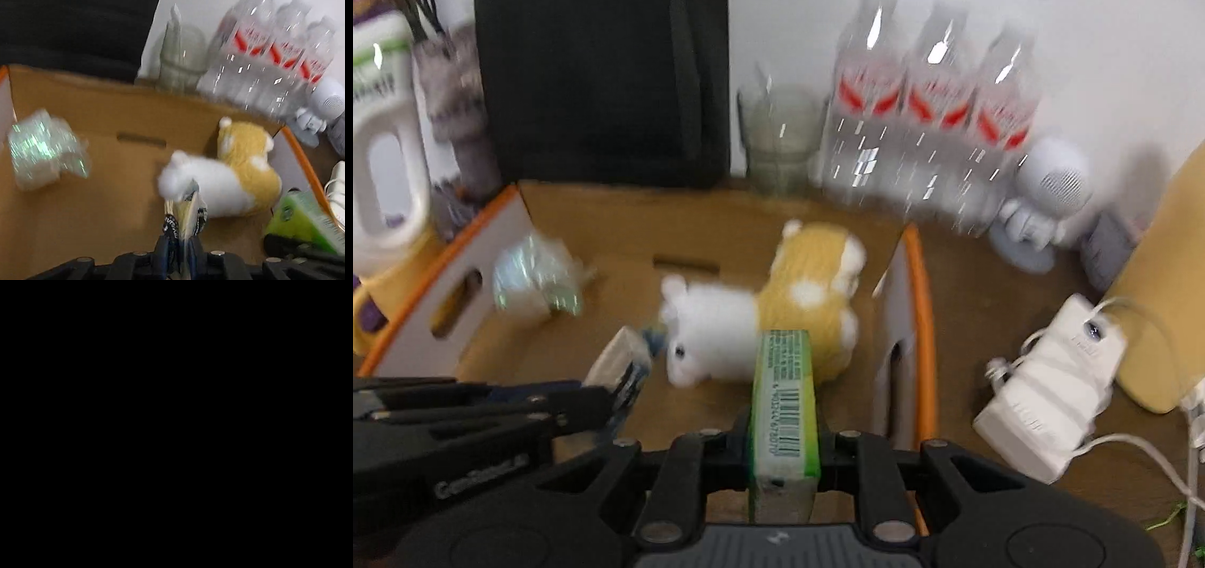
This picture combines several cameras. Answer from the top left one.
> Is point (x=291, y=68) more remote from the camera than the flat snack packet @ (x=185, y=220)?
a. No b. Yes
b.
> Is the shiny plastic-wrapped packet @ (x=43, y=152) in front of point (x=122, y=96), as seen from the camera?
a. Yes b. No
a.
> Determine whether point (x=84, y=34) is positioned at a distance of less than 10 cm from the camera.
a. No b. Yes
a.
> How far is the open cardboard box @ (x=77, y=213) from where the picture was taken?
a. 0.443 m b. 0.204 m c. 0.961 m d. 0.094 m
b.
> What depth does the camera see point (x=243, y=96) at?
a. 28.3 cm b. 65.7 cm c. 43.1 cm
c.
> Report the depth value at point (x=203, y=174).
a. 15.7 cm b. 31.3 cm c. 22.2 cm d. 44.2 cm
c.
